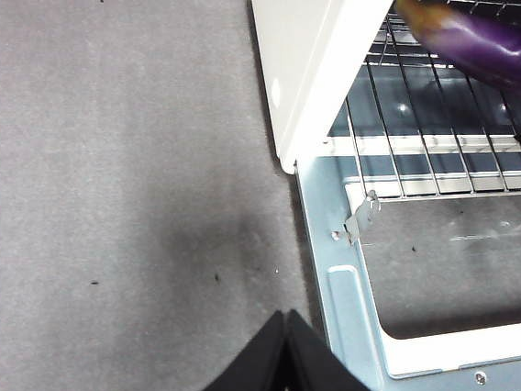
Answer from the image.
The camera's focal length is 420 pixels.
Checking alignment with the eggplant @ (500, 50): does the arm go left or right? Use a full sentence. With the gripper as reference, the eggplant @ (500, 50) sits to the right.
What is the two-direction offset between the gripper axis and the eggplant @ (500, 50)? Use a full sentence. In the gripper's own frame, pointing the fingers straight at the eggplant @ (500, 50) calls for a shift of 11.9 cm to the right and 7.8 cm up.
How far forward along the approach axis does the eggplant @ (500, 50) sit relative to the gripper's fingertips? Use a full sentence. Along where the gripper points, the separation between its tips and the eggplant @ (500, 50) is 14.9 cm.
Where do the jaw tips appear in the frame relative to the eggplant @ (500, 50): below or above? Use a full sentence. The jaw tips appear below the eggplant @ (500, 50) in the frame.
